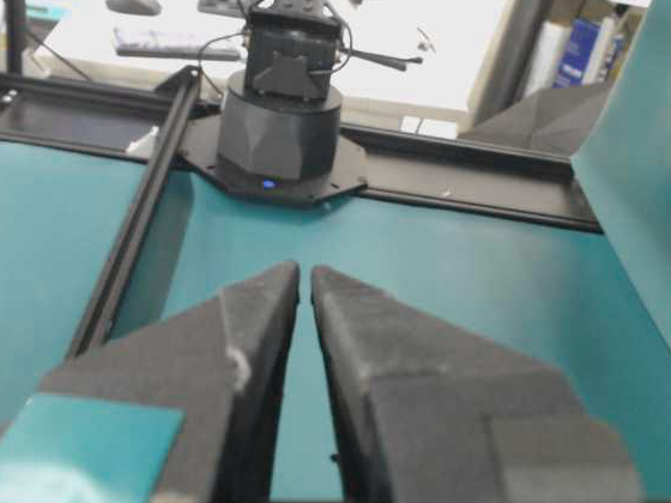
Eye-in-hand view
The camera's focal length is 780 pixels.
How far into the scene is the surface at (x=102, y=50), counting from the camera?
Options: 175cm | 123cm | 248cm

123cm

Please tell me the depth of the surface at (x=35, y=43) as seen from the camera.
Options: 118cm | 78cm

118cm

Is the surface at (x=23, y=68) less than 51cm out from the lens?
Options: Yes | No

No

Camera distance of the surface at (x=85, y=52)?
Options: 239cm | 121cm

121cm

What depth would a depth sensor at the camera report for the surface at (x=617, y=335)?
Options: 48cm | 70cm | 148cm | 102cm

70cm

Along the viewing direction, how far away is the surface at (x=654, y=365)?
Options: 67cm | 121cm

67cm

